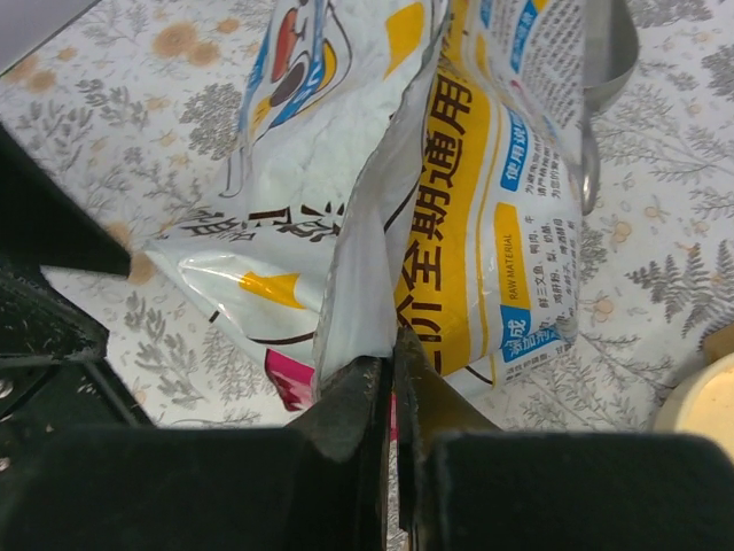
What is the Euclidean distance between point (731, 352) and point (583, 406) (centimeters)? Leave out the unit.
8.8

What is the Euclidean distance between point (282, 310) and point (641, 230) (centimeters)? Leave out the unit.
29.8

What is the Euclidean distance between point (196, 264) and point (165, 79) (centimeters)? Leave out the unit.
41.0

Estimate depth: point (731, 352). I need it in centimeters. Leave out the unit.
26.5

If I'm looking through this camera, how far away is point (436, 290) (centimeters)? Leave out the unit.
14.2

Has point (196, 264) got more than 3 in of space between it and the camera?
Yes

